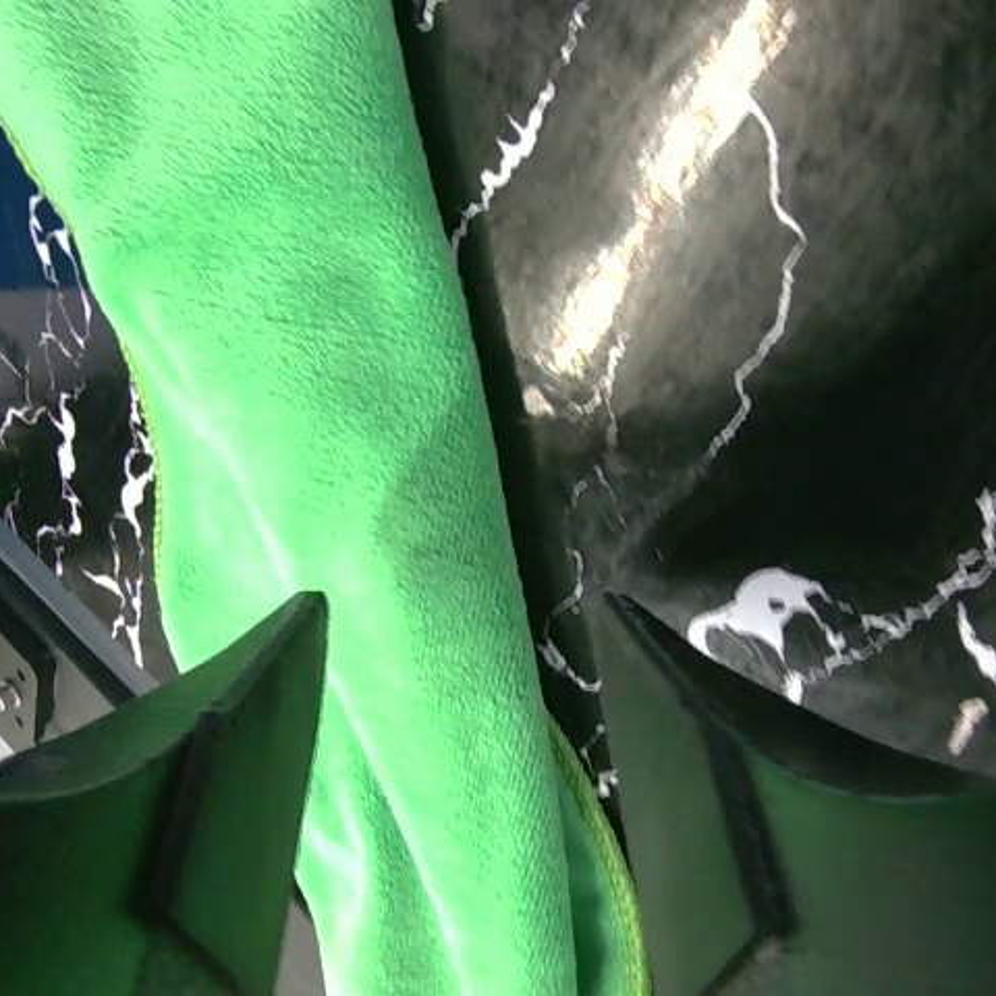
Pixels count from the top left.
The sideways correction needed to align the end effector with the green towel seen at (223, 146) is 0.043 m left.
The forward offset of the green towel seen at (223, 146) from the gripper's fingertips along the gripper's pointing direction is 0.064 m.
